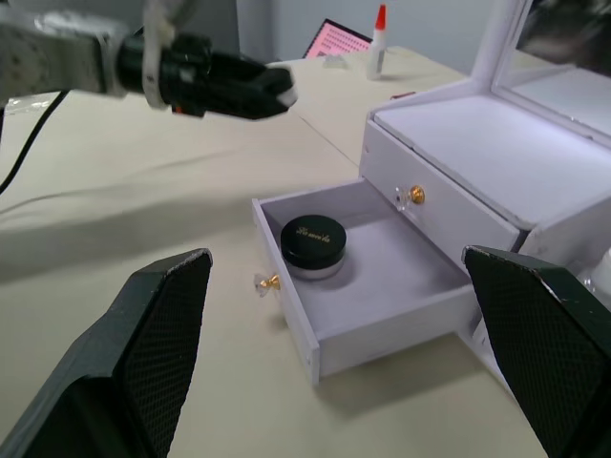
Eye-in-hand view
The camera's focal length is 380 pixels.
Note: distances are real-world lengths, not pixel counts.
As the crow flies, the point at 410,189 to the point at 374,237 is 8.1 centimetres.
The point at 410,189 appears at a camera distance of 27.6 centimetres.
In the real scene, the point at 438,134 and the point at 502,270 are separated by 21.7 centimetres, point to point.
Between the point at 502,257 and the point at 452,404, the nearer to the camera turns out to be the point at 502,257.
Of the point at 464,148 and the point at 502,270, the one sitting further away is the point at 464,148.
